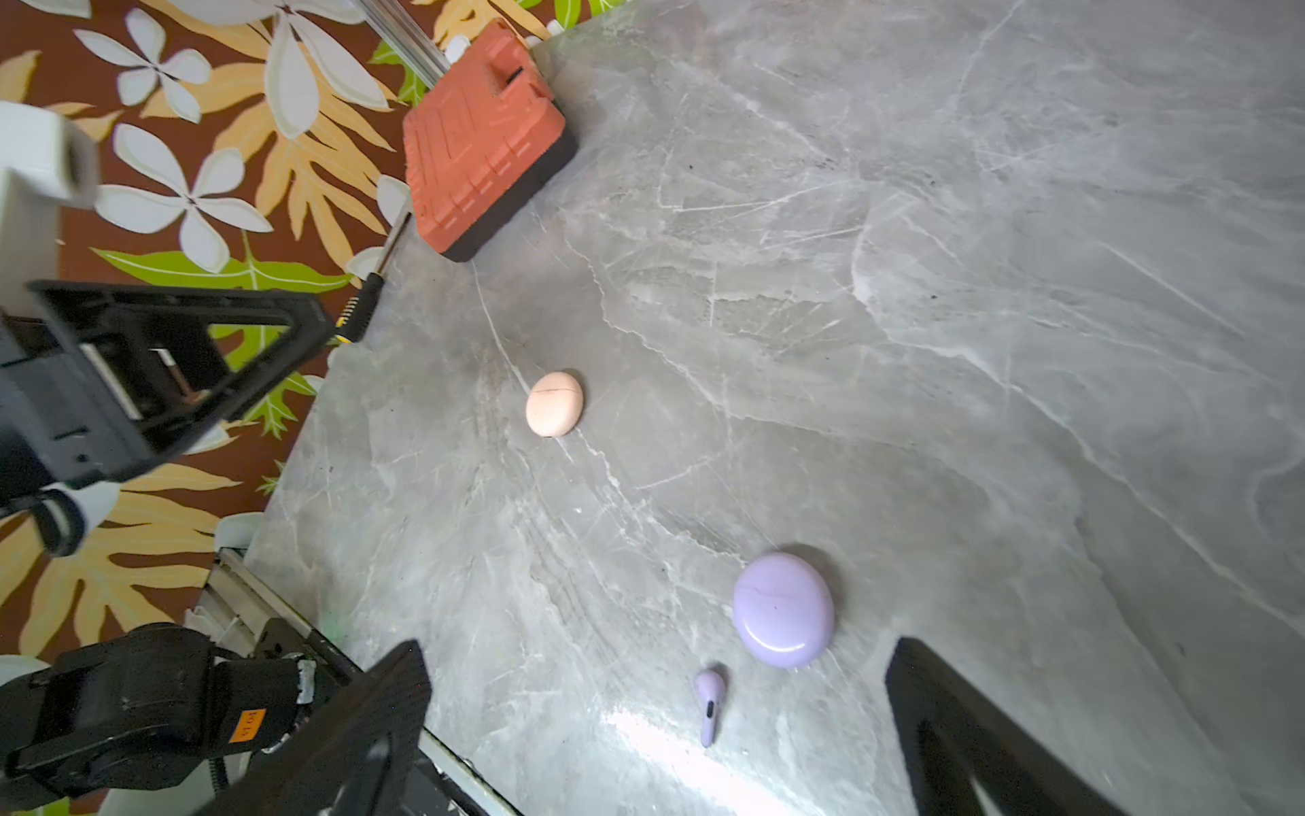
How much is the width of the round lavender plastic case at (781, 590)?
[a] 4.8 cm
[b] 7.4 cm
a
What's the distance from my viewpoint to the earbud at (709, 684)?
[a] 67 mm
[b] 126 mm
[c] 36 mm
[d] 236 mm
d
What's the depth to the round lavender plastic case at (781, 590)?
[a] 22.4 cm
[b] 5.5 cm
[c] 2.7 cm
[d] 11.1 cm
a
